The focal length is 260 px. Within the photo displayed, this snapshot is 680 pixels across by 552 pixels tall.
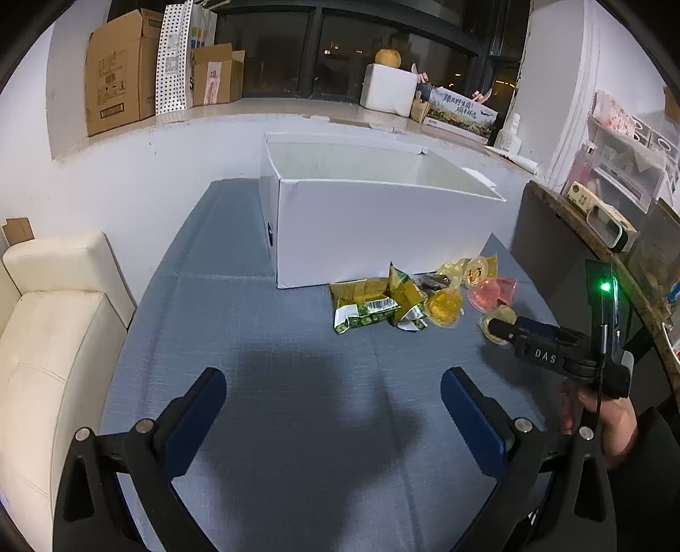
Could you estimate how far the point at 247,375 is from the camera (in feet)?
0.651

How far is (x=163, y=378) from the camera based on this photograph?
7.00 inches

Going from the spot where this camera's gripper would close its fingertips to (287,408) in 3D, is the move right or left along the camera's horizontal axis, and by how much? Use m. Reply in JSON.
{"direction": "left", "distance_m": 0.036}

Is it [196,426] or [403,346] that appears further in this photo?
[403,346]

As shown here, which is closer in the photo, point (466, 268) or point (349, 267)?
point (349, 267)

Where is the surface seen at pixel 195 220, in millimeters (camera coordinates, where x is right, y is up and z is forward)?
(-209, 110, 341)

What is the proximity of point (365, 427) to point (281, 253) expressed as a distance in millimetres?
167

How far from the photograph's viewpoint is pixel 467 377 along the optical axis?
0.309 ft

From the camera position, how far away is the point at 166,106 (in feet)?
1.661

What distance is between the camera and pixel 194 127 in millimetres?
397

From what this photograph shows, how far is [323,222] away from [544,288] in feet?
4.230

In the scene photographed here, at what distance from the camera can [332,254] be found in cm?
25.4

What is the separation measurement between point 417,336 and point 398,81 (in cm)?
86.3

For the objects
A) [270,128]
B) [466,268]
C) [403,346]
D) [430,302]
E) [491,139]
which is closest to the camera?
[403,346]

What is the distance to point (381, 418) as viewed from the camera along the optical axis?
0.189 metres

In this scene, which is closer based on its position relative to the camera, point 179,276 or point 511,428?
point 511,428

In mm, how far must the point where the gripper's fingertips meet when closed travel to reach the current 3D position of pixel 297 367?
91

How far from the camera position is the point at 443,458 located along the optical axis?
167mm

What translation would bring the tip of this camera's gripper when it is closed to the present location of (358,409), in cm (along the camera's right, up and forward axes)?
(1.9, -5.7, 6.2)

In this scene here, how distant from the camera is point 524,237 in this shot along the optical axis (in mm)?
735

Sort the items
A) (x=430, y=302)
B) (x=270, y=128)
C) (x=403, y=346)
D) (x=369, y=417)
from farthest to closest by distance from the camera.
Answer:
1. (x=270, y=128)
2. (x=430, y=302)
3. (x=403, y=346)
4. (x=369, y=417)

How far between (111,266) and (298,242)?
702 millimetres

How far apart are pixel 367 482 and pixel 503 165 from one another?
2.491ft

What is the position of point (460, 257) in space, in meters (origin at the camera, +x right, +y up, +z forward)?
(0.169, 0.050, 0.323)

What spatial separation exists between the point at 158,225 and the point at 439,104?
93.0 centimetres

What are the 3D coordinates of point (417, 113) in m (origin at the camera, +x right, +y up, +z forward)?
(0.276, 0.605, 0.692)

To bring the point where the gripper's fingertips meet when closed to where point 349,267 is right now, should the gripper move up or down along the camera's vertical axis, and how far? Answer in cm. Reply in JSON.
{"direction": "up", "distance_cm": 6.2}
